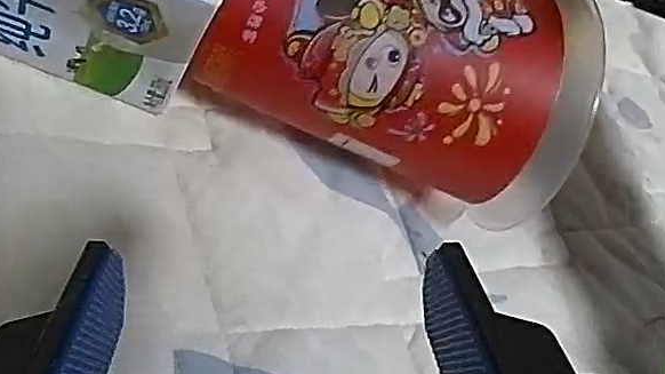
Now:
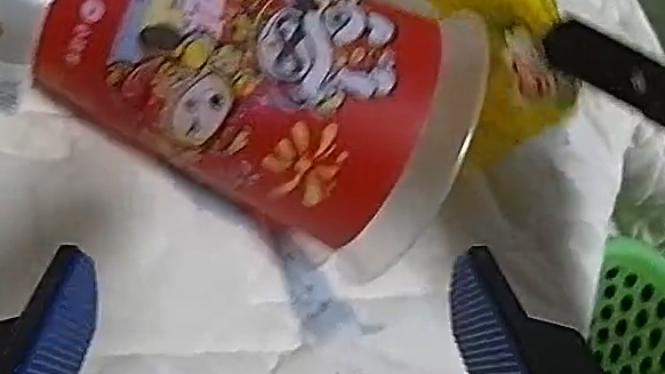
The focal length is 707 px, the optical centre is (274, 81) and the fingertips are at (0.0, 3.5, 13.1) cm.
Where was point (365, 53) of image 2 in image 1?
[503, 3]
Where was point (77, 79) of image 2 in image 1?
[247, 60]
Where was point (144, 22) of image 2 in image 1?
out of view
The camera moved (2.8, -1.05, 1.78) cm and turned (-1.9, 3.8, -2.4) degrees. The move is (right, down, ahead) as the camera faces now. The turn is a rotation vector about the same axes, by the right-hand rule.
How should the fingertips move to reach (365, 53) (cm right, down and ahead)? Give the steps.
Same point in image 1: (503, 3)
Lens distortion: too large to triangulate
Depth by eye: about 18.7 cm
Right of the camera = (x - centre x) * depth / focal length = (365 - 274) * 18.7 / 707 = 2.4 cm
Down from the camera = (y - centre y) * depth / focal length = (53 - 81) * 18.7 / 707 = -0.7 cm
From the fingertips = (right, down, depth) - fingertips = (2.4, -0.7, 18.7) - (0.0, 3.5, 13.1) = (2.4, -4.2, 5.6) cm
Is that point where the fingertips would close? no
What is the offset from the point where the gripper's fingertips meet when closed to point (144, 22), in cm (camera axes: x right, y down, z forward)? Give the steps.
Same point in image 1: out of view, so can't triangulate
Depth by eye: about 18.2 cm
Right of the camera = (x - centre x) * depth / focal length = (144 - 274) * 18.2 / 707 = -3.3 cm
Down from the camera = (y - centre y) * depth / focal length = (22 - 81) * 18.2 / 707 = -1.5 cm
From the fingertips = (right, down, depth) - fingertips = (-3.3, -1.5, 18.2) - (0.0, 3.5, 13.1) = (-3.3, -5.0, 5.1) cm
Is that point where the fingertips would close? no
